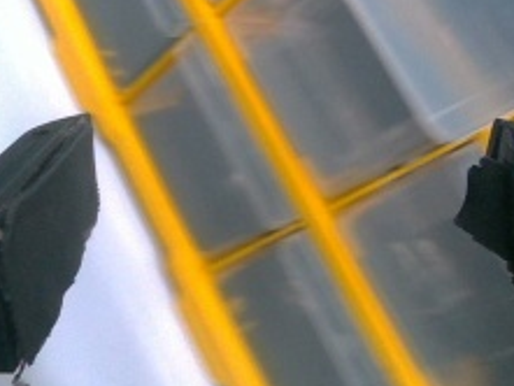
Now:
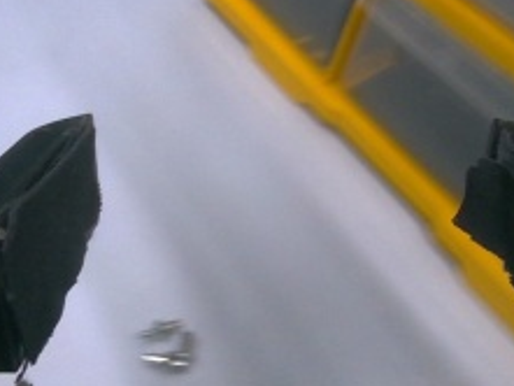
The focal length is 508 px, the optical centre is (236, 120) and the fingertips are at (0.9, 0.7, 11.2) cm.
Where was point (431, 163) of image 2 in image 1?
[182, 200]
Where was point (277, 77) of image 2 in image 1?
[71, 78]
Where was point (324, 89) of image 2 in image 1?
[114, 107]
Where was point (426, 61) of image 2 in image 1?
[212, 124]
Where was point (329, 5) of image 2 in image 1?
[146, 39]
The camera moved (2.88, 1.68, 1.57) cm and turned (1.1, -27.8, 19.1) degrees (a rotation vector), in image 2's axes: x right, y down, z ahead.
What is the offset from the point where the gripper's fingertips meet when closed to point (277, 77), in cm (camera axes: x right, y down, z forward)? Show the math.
Match in image 1: (71, 78)
Lens distortion: small
Corrected for the turn = (71, 78) rotated by (-1.1, 27.8, -19.1) degrees = (317, 103)
Parallax in x = 317 - 277 = 40 px
Pixels from centre = 317 - 236 = 81 px
Depth = (focal length × move right - pixels from centre × move ahead) / parallax = (508 × 2.88 - 81 × 1.57) / 40 = (1463.04 - 127.17) / 40 = 1335.87 / 40 = 33.4 cm
Right of the camera = (x - centre x) × depth / focal length = (277 - 236) × 33.4 / 508 = 2.7 cm
Down from the camera = (y - centre y) × depth / focal length = (77 - 120) × 33.4 / 508 = -2.8 cm
Offset = (right, down, depth) - fingertips = (2.7, -2.8, 33.4) - (0.9, 0.7, 11.2) = (1.8, -3.5, 22.2) cm
Between the fingers? no
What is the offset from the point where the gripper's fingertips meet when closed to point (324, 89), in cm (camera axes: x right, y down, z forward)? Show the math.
Match in image 1: (114, 107)
Lens distortion: small
Corrected for the turn = (114, 107) rotated by (-1.1, 27.8, -19.1) degrees = (365, 116)
Parallax in x = 365 - 324 = 41 px
Pixels from centre = 365 - 236 = 129 px
Depth = (focal length × move right - pixels from centre × move ahead) / parallax = (508 × 2.88 - 129 × 1.57) / 41 = (1463.04 - 202.53) / 41 = 1260.51 / 41 = 30.7 cm
Right of the camera = (x - centre x) × depth / focal length = (324 - 236) × 30.7 / 508 = 5.3 cm
Down from the camera = (y - centre y) × depth / focal length = (89 - 120) × 30.7 / 508 = -1.9 cm
Offset = (right, down, depth) - fingertips = (5.3, -1.9, 30.7) - (0.9, 0.7, 11.2) = (4.4, -2.6, 19.5) cm
Between the fingers? no
